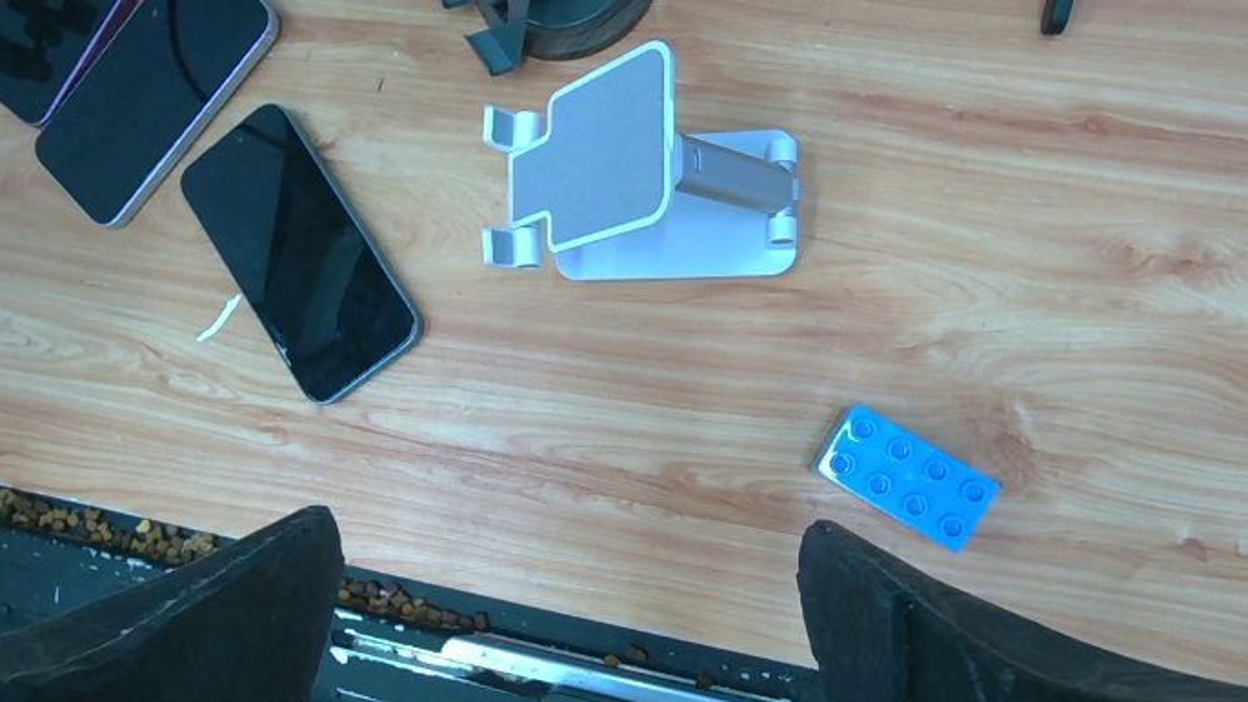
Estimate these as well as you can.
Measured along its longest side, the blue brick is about 6.4 centimeters.
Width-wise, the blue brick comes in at 3.1 centimeters.
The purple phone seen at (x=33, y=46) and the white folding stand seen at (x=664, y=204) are 38.5 centimeters apart.
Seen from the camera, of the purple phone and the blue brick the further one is the purple phone.
